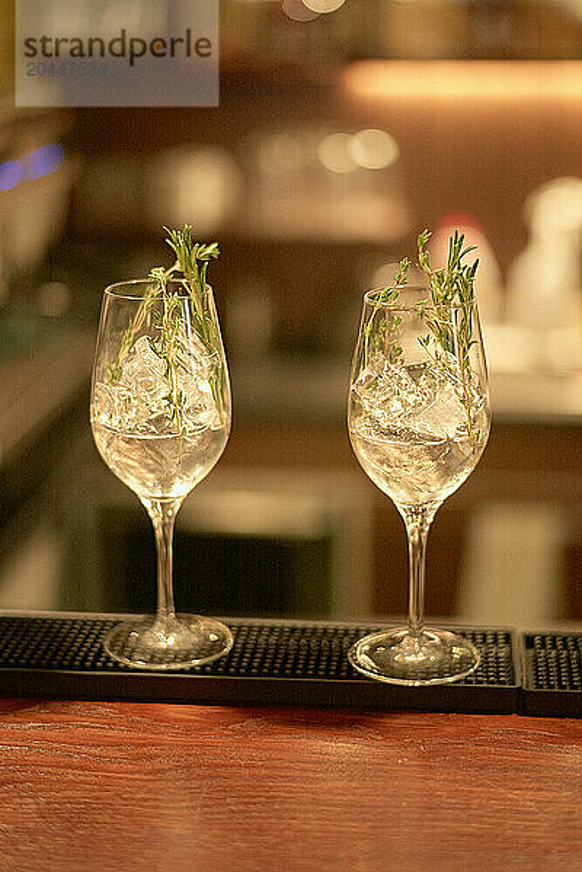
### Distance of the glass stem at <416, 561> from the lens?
I'd say 43.8 in.

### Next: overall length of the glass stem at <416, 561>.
Approximately 2.9 in.

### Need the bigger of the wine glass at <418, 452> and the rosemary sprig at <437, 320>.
Probably the wine glass.

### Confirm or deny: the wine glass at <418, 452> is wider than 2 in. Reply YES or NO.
YES

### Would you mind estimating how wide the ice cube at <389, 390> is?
That'd be about 1.2 in.

